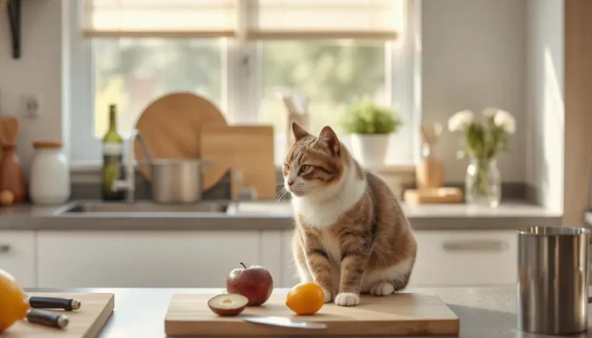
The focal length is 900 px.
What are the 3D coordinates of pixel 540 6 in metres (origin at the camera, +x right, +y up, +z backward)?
(0.93, 0.62, -3.42)

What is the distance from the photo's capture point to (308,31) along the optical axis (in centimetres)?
372

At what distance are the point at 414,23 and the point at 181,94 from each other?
1.01 metres

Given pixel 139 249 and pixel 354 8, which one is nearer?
pixel 139 249

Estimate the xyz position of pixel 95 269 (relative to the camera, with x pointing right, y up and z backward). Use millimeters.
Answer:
(-684, -342, -3044)

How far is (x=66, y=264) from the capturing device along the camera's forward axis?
3039mm

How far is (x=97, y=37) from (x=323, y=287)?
92.9 inches

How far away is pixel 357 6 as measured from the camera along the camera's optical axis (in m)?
3.74

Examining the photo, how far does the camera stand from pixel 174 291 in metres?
1.78

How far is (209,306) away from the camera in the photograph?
1507 millimetres

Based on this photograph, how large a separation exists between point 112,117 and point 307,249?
6.69ft

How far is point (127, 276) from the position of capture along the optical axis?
9.99 ft

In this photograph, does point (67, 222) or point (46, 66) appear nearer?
point (67, 222)

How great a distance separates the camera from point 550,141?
129 inches

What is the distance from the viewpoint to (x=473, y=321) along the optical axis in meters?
1.56

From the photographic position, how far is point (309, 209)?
1.65m

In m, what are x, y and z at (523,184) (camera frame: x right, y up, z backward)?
(0.92, -0.06, -3.66)

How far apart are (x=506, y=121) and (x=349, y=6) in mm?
822

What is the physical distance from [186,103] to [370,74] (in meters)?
0.80

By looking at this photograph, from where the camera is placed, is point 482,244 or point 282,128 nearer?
point 482,244

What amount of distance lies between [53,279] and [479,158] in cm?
164
